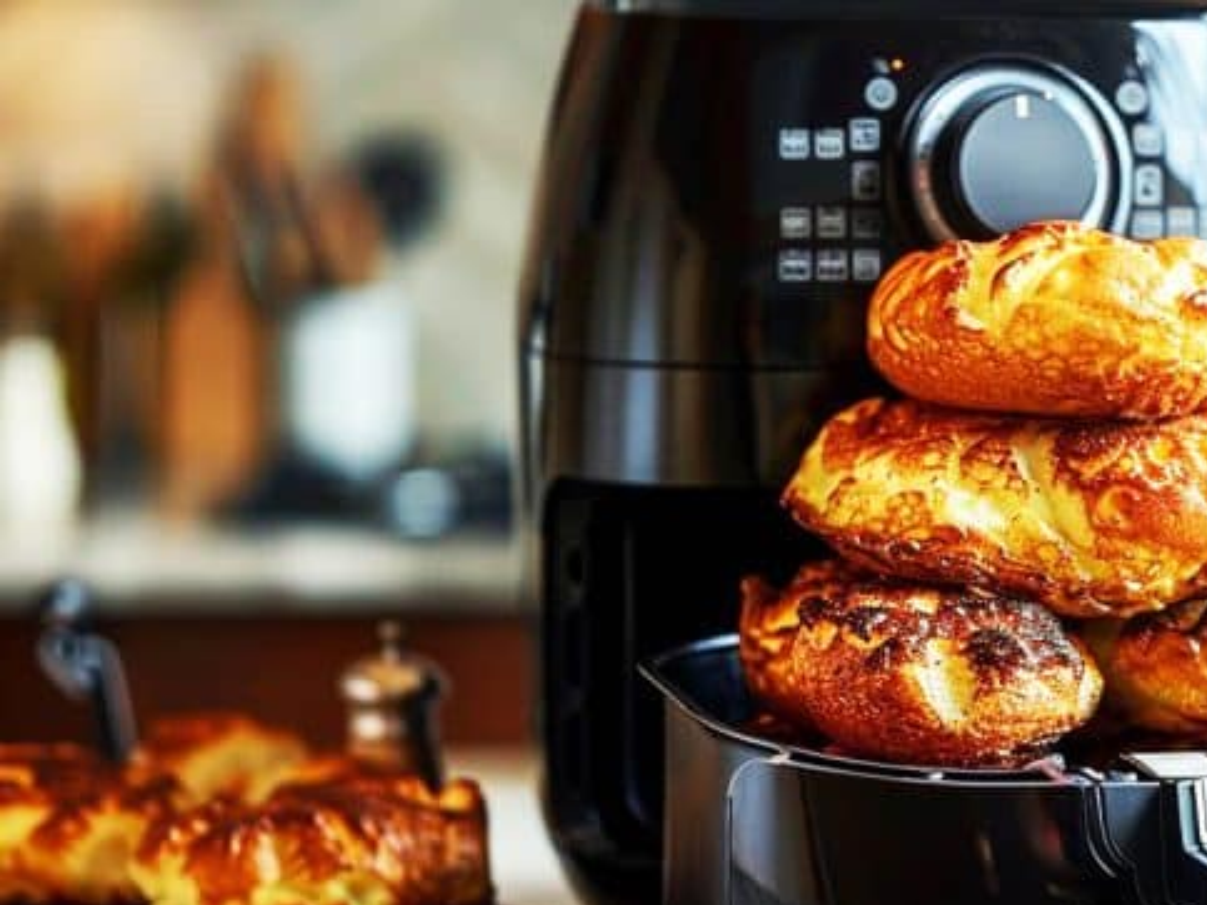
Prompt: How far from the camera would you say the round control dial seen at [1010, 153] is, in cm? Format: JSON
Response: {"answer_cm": 156.2}

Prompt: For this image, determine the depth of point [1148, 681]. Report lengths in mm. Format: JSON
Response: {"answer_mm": 1409}

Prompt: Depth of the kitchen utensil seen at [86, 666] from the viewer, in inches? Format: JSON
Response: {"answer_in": 69.8}

